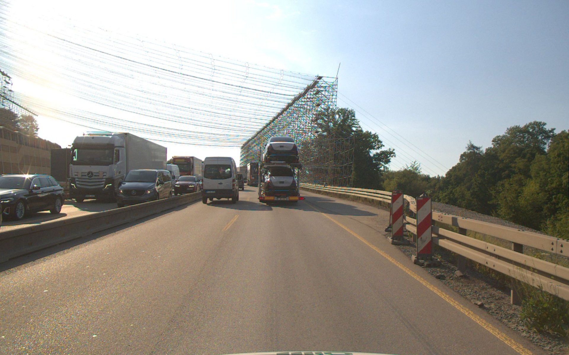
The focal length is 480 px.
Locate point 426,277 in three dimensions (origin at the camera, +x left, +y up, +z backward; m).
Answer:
(-2.17, -1.56, -7.58)

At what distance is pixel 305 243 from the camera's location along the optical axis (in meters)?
11.5

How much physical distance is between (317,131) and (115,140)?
1857 inches

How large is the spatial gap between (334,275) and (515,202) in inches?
3130

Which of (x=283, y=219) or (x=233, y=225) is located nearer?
(x=233, y=225)

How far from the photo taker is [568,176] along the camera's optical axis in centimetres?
7335

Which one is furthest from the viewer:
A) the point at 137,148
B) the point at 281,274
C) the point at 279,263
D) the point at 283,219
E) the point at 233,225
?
the point at 137,148

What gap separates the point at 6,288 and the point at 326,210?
1697cm

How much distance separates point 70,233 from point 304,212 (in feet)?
39.7

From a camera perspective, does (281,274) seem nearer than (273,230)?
Yes

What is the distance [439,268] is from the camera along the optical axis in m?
8.45

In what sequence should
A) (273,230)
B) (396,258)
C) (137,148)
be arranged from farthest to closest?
1. (137,148)
2. (273,230)
3. (396,258)

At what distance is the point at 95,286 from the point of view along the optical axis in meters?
6.61

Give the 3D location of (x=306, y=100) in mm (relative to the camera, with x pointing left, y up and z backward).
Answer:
(-2951, 11757, -79754)

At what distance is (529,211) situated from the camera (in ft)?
255

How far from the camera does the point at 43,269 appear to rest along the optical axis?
7.87m

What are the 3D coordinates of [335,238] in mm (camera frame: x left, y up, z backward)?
(-1215, -1592, -12538)

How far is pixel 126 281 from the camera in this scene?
23.0 ft

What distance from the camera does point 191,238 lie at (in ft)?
38.9

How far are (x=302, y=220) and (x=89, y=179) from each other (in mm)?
14737

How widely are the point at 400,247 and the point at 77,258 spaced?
22.6 feet

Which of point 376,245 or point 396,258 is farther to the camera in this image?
point 376,245

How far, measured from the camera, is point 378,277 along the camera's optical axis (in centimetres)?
751
